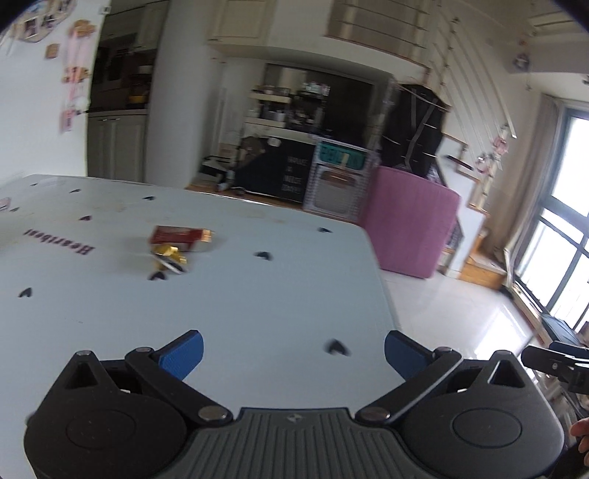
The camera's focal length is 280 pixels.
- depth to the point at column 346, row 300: 392 mm
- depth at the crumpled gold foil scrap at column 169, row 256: 362 mm
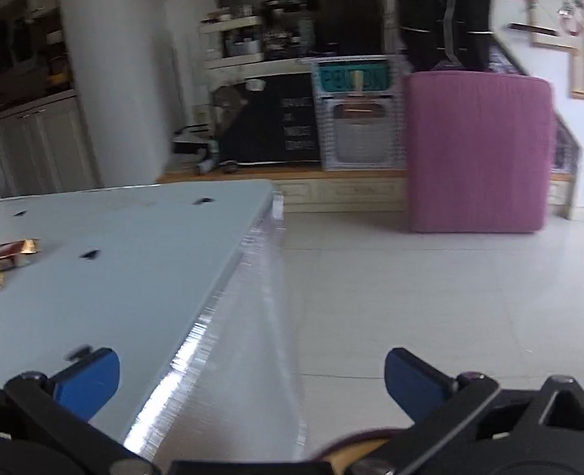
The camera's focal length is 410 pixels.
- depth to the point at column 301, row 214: 2297 mm
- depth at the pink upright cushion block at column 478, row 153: 1728 mm
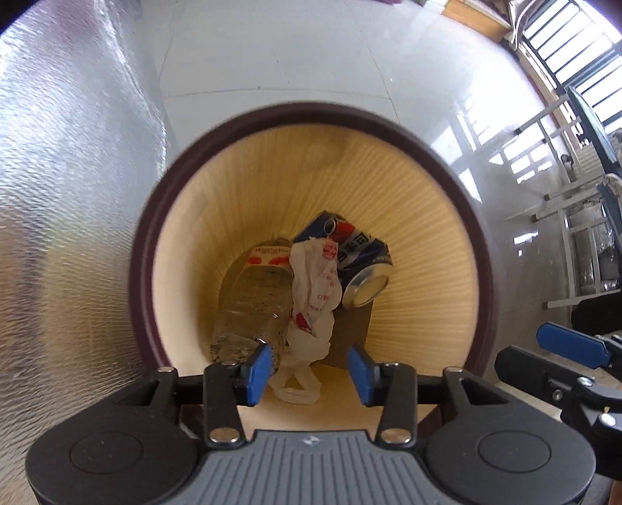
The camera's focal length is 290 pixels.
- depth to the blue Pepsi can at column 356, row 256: 304 mm
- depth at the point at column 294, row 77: 779 mm
